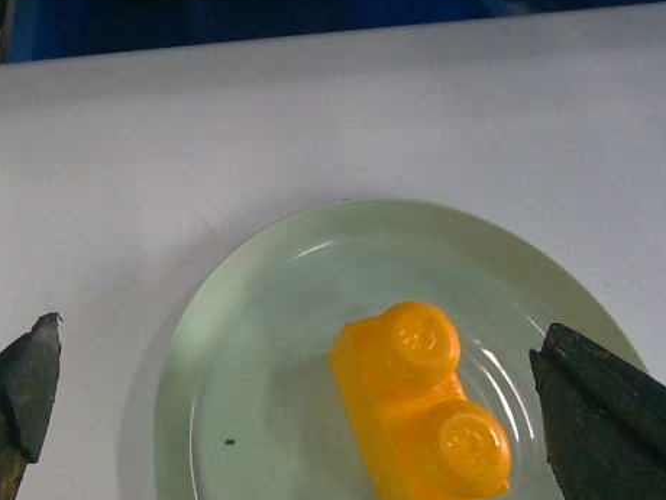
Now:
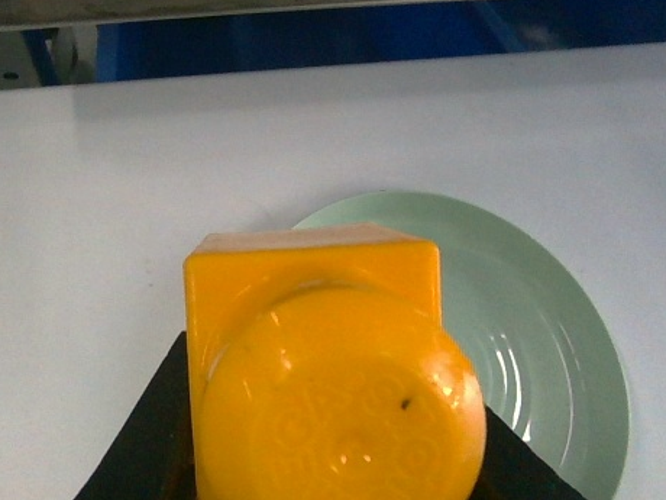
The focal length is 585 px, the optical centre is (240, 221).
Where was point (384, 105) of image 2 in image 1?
[352, 83]
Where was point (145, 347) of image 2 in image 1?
hidden
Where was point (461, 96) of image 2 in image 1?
[446, 70]
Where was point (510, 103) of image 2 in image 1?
[505, 78]
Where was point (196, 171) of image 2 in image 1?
[115, 174]
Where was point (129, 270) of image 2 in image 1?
[24, 307]
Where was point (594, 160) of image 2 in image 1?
[610, 144]
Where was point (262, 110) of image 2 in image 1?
[201, 94]
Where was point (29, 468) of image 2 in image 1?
out of view
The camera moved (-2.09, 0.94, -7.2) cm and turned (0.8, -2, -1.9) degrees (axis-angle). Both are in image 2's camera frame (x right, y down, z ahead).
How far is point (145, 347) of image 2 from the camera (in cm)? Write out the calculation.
Match in image 1: hidden, so can't triangulate
Depth by eye ≈ 28.8 cm
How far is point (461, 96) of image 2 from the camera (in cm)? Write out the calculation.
Match in image 1: (446, 70)
Lens distortion: small
Corrected for the turn = (446, 70) rotated by (-0.8, 2, 1.9) degrees = (473, 84)
Disparity in x = 473 - 461 = 12 px
Pixels from centre = 473 - 240 = 233 px
Depth = (focal length * move right - pixels from centre * move ahead) / disparity = (585 * (-2.09) - 233 * (-7.2)) / 12 = (-1222.65 - (-1677.6)) / 12 = 454.95 / 12 = 37.9 cm
